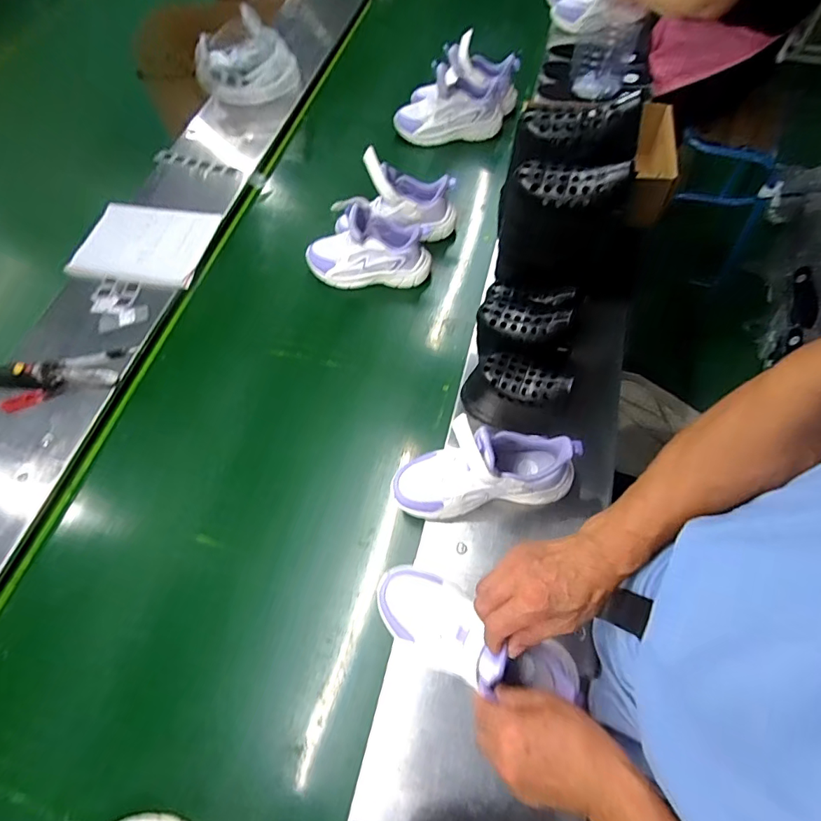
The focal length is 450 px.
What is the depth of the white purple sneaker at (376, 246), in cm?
81.4
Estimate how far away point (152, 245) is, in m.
0.898
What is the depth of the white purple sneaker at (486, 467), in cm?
57.7
